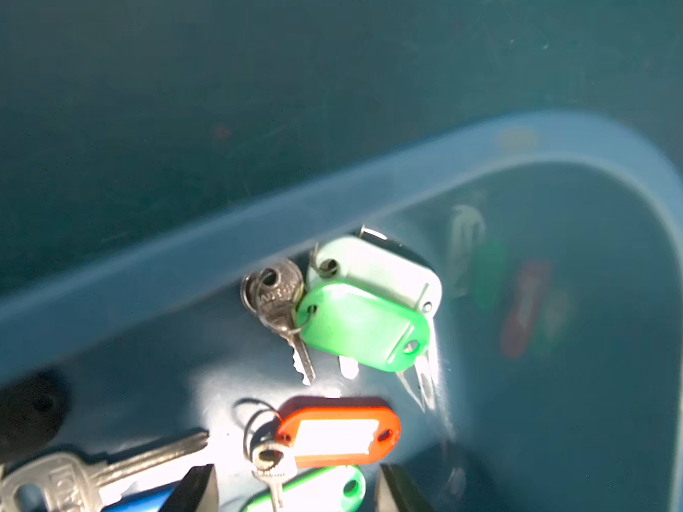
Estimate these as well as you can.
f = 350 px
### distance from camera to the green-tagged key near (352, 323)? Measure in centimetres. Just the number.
10.7

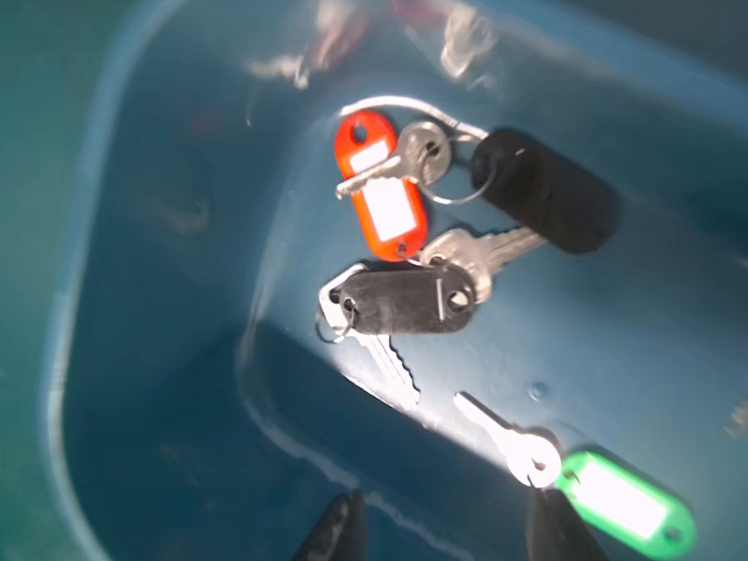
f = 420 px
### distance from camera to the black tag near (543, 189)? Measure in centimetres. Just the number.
13.1

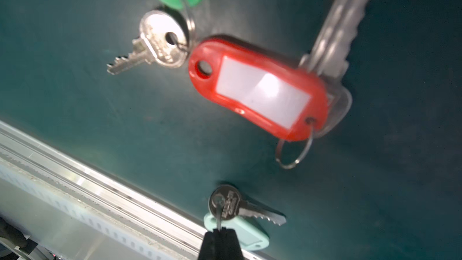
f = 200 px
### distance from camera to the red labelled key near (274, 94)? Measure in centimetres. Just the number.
6.6

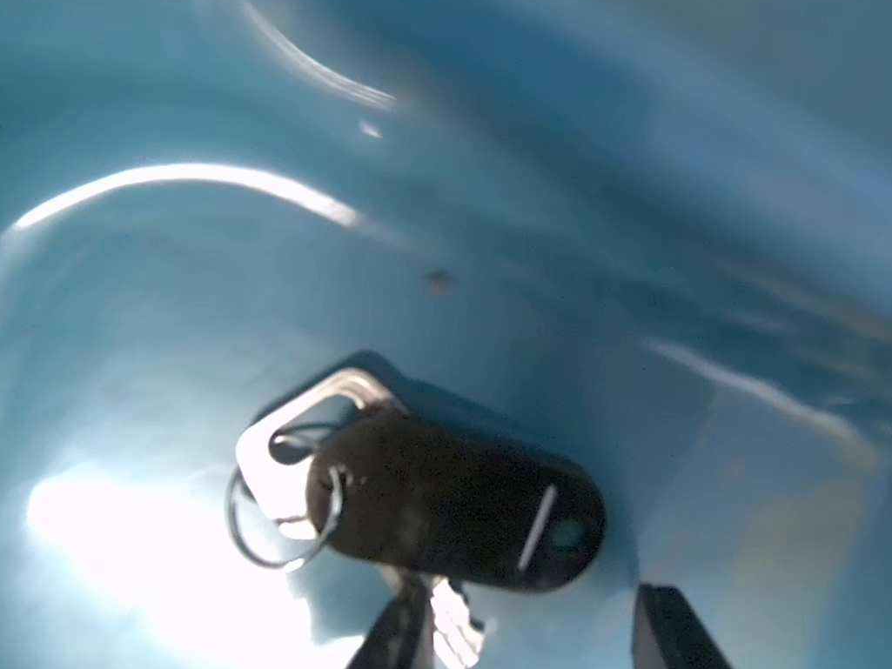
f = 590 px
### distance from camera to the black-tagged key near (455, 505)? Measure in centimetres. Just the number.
9.2

